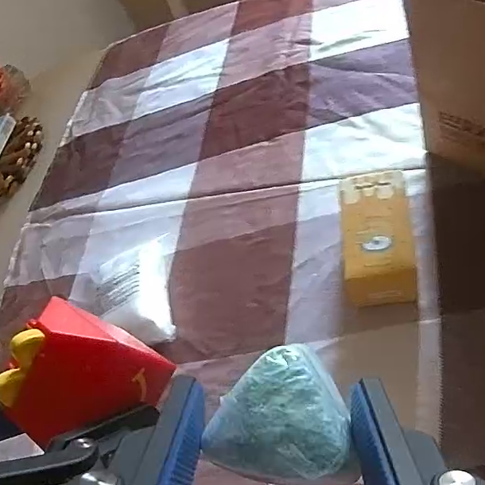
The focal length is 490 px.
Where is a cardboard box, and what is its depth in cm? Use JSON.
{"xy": [379, 253], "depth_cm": 30.0}
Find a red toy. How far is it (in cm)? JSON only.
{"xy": [75, 371], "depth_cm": 15.7}
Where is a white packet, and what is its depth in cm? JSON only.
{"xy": [132, 285], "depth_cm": 36.5}
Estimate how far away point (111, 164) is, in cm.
51.2
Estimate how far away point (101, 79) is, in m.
0.623
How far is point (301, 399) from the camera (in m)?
0.113
